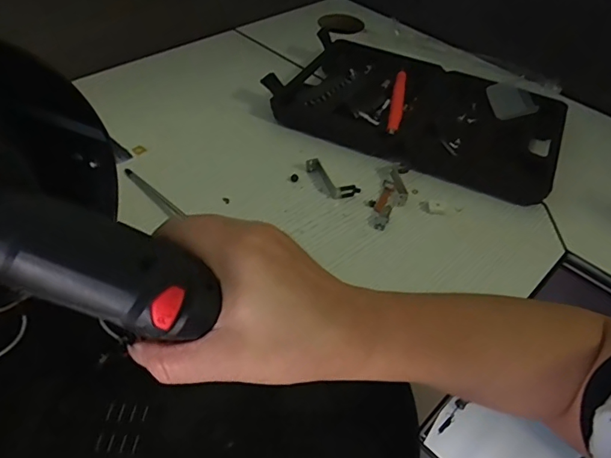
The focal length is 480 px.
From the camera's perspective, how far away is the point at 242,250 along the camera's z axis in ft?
0.710

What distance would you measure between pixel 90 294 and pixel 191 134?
0.407 metres

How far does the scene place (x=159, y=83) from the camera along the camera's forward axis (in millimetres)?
639

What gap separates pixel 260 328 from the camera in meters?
0.214

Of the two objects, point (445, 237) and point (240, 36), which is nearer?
point (445, 237)

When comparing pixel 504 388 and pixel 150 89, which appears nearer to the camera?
pixel 504 388

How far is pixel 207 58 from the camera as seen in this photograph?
0.684 m

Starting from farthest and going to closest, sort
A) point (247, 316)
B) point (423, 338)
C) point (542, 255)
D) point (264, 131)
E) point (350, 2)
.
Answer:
1. point (350, 2)
2. point (264, 131)
3. point (542, 255)
4. point (423, 338)
5. point (247, 316)

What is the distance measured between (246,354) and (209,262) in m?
0.045

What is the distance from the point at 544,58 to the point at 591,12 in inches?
6.05

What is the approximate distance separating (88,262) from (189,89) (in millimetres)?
488

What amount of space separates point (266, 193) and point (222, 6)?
19.82 inches

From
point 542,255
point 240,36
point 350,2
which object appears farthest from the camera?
point 350,2

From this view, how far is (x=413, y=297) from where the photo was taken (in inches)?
11.01

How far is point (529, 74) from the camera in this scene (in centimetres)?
68.9

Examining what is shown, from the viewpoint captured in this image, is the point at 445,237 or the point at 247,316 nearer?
the point at 247,316

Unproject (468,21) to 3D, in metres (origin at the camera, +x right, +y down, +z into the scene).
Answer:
(0.280, -0.355, 0.801)

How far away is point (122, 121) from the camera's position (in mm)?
579

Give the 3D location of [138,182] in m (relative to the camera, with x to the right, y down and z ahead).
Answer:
(-0.172, -0.048, 0.505)

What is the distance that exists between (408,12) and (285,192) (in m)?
0.532

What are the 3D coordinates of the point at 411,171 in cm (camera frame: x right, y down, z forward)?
(12.2, -6.6, 54.2)

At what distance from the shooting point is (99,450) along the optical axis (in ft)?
1.034

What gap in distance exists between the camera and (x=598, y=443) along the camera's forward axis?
25.5 centimetres
